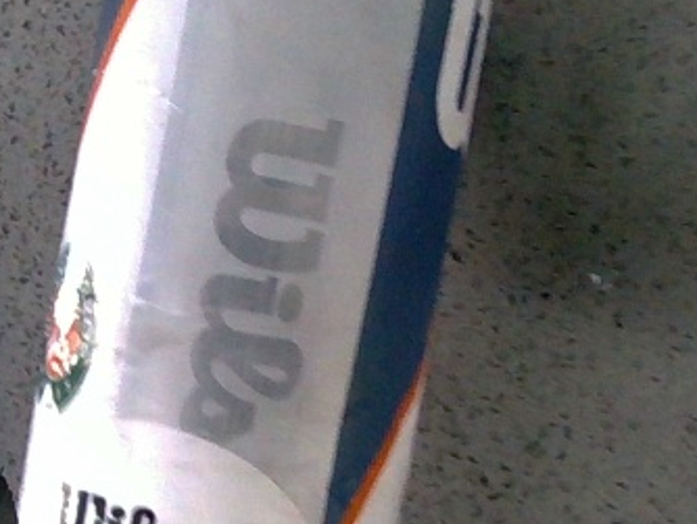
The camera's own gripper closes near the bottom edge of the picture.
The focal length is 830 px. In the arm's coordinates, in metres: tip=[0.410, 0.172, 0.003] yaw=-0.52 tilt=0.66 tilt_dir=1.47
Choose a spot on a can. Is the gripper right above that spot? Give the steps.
Can: pixel (299, 15)
Spot straight below the gripper: (400, 468)
Gap right in the picture ≈ -0.011 m
Gap up in the picture ≈ 0.069 m
Picture right, in the arm's axes = (cos(yaw), sin(yaw)) = (cos(-0.52), sin(-0.52)) = (0.868, -0.497)
Picture up, in the arm's axes = (-sin(yaw), cos(yaw)) = (0.497, 0.868)
Move = gap right · picture right + gap up · picture up = -0.011 · (0.868, -0.497) + 0.069 · (0.497, 0.868) = (0.025, 0.065) m
Goal = tip + move = (0.410, 0.172) + (0.025, 0.065) = (0.435, 0.237) m
Distance to move = √(0.025² + 0.065²) = 0.070 m
Lined up (within 0.02 m)? 0.070 ≥ 0.02, so no
